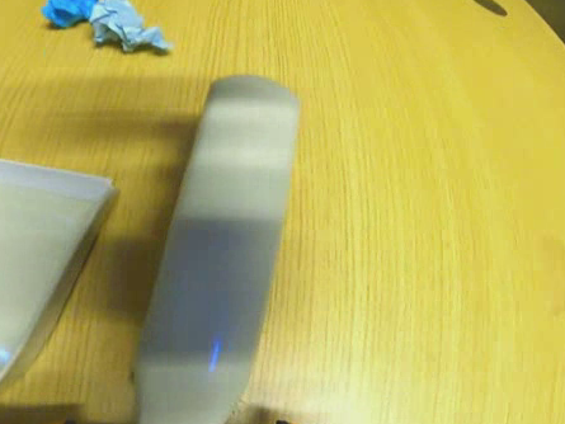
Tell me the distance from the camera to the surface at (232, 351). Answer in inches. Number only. 4.6
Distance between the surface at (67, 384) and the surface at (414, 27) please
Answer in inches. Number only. 14.4
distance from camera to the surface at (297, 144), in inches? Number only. 8.4
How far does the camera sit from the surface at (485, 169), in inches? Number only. 9.7
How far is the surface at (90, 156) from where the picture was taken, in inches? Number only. 7.2
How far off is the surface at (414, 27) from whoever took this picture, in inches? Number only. 11.6
